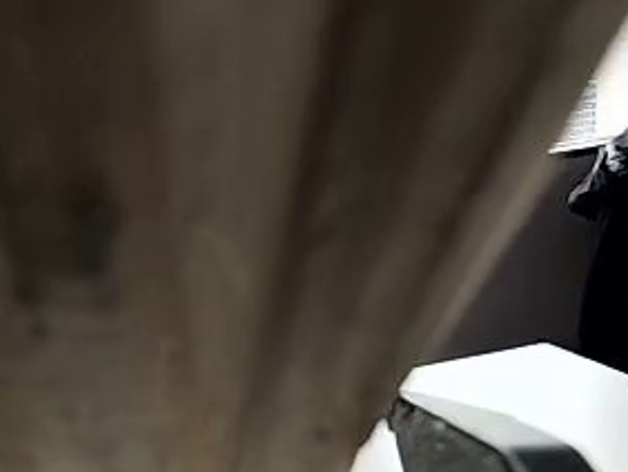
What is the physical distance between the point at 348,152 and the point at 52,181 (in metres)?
0.020

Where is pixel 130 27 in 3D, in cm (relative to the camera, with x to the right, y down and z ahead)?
(-1.1, -1.2, 4.1)

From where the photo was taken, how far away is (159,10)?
0.133 ft

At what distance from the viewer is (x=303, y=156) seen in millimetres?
48

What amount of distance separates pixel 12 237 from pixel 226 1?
0.80 inches

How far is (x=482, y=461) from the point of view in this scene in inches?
2.86

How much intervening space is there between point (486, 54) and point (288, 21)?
14 mm

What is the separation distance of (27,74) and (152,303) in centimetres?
1.8

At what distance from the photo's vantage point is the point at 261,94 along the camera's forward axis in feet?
0.147

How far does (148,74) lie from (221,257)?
1.4 cm

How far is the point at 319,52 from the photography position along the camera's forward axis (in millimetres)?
45

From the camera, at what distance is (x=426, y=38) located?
47 mm

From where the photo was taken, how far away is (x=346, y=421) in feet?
0.210

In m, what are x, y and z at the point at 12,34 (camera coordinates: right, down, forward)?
(-0.017, -0.011, 0.040)

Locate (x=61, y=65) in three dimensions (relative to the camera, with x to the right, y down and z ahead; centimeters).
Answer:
(-1.5, -1.0, 4.1)

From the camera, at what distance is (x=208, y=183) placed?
0.151 feet

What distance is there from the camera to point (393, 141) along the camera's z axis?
5.0 centimetres
